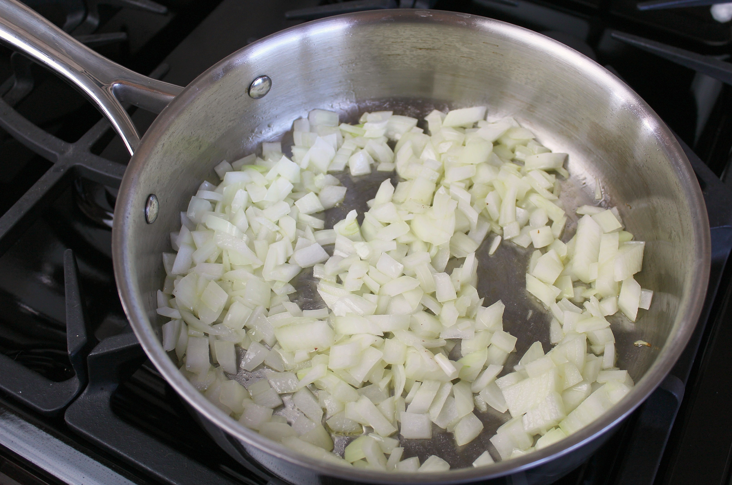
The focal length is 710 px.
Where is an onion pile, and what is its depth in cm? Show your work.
Position in the image: (395, 290)
Opposite edges: (165, 282), (648, 300)
Apparent size = √((648 - 165)² + (300 - 282)²) = 483 px
Real size ≈ 20.5 cm
Distance from the camera = focal length × real size / apparent size = 710 × 20.5 / 483 = 30.1 cm
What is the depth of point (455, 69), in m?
0.35
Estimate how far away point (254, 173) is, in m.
0.34
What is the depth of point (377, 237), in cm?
31.8
